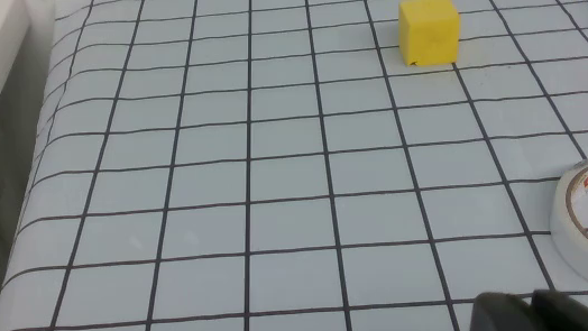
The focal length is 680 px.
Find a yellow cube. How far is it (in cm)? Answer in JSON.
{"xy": [430, 21], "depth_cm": 47.7}
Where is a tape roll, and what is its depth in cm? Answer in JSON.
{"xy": [579, 201], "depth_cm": 37.5}
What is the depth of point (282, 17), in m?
0.59
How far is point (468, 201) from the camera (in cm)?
38.6
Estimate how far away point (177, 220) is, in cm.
40.0
